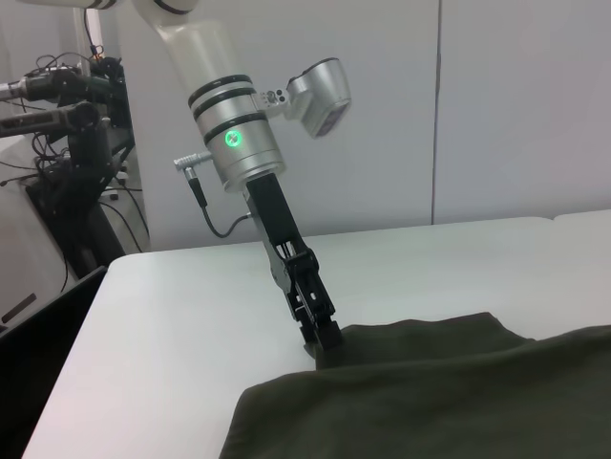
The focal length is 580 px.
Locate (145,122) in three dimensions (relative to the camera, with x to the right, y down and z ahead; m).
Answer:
(-0.210, -0.138, 0.739)

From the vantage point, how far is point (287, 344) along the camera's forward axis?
1.721ft

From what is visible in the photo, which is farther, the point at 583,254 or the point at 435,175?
the point at 435,175

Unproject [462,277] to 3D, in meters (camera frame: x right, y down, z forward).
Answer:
(0.167, 0.051, 0.640)

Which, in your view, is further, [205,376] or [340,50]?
[340,50]

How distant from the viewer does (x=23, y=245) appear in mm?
1611

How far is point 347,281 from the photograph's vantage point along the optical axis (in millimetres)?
642

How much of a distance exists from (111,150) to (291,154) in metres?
0.850

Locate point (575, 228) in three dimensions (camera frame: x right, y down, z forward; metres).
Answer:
(0.348, -0.005, 0.769)

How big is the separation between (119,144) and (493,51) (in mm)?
1258

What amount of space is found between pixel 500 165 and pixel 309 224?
27.9 cm

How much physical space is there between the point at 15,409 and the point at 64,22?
2.999 meters

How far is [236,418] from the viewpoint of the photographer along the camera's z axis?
16.22 inches

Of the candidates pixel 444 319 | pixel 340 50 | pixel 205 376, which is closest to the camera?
pixel 205 376

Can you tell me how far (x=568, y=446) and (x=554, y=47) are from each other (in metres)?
0.554

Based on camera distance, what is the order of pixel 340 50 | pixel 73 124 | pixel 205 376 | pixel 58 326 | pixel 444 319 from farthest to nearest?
pixel 73 124 > pixel 340 50 > pixel 58 326 > pixel 444 319 > pixel 205 376

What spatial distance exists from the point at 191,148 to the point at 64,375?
351 mm

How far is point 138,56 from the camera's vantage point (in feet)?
2.319

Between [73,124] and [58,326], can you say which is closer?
[58,326]

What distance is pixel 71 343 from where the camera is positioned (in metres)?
0.657

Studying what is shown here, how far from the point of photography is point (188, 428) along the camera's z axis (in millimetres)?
424

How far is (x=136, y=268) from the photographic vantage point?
70.5cm

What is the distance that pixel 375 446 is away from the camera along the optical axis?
38.6 centimetres
